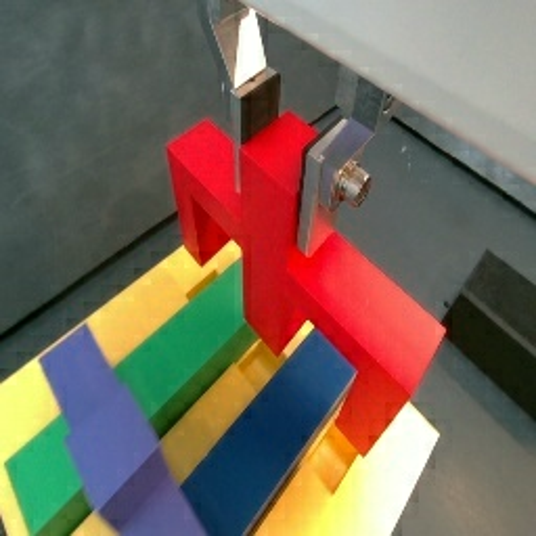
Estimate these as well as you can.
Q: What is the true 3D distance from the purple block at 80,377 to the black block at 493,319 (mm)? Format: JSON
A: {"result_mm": 329}
